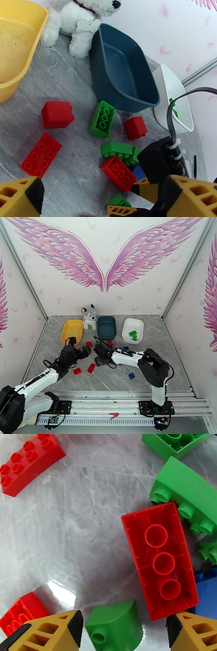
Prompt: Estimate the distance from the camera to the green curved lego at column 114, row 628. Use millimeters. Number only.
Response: 77

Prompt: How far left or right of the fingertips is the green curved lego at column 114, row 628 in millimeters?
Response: 7 to the left

